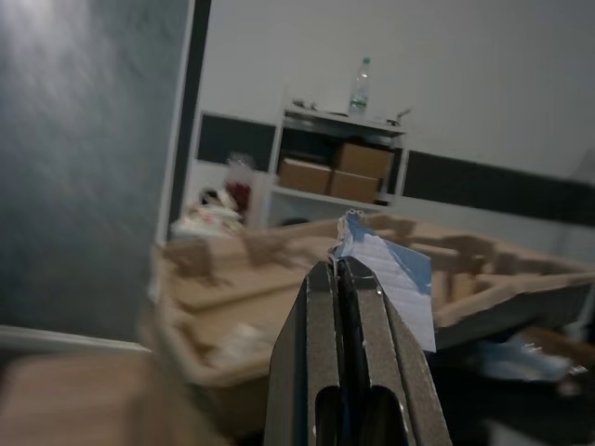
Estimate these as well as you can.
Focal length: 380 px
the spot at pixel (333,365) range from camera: 6.7 cm
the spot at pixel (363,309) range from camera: 7.7 cm
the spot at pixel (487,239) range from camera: 38.1 cm
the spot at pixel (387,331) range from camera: 7.4 cm
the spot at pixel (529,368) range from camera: 36.2 cm
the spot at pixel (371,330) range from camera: 7.3 cm
